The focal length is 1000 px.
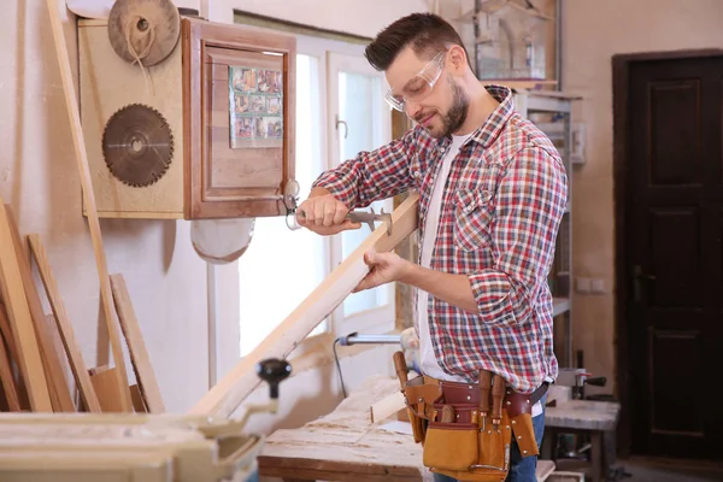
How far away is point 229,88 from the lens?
288 cm

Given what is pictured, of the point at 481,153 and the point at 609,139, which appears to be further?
the point at 609,139

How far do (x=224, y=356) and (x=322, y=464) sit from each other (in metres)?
0.67

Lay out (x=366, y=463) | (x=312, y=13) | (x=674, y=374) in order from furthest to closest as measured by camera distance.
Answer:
(x=674, y=374), (x=312, y=13), (x=366, y=463)

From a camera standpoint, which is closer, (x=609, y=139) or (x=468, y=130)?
(x=468, y=130)

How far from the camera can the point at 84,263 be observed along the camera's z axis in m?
2.91

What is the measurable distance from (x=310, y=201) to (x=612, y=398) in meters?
3.50

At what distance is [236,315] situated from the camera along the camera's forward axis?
12.4ft

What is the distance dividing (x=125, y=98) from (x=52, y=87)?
21cm

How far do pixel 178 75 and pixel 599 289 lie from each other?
418 cm

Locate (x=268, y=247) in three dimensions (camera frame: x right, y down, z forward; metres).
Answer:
(-0.39, 0.03, 4.18)

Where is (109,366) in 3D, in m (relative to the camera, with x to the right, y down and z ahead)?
(-0.76, 0.38, 3.00)

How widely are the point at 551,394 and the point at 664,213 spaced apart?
79.6 inches

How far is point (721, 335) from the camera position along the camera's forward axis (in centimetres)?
606

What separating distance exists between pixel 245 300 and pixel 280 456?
0.96 meters

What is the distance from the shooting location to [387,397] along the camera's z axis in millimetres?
3818

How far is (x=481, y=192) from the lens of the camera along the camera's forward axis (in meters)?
2.17

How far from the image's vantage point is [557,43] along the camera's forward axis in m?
6.28

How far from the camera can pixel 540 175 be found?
2.10m

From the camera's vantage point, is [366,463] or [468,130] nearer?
[468,130]

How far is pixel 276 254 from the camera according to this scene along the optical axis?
14.0ft

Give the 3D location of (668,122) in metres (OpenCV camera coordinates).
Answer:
(1.89, -0.73, 6.16)

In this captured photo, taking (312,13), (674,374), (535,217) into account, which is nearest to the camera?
(535,217)
